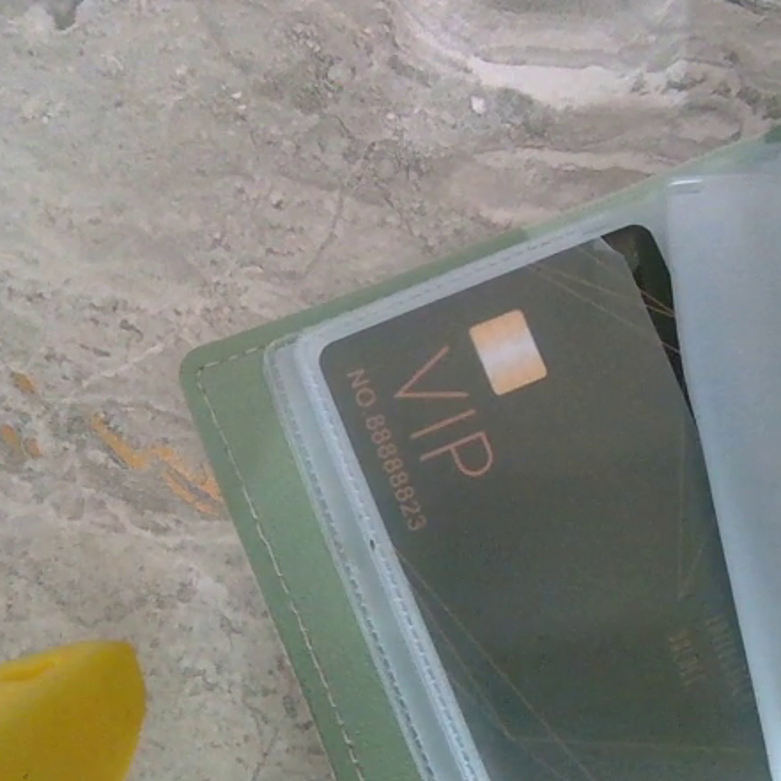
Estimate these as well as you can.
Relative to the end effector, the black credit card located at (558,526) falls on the right.
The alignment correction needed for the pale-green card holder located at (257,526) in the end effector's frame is 0.03 metres left and 0.01 metres up.
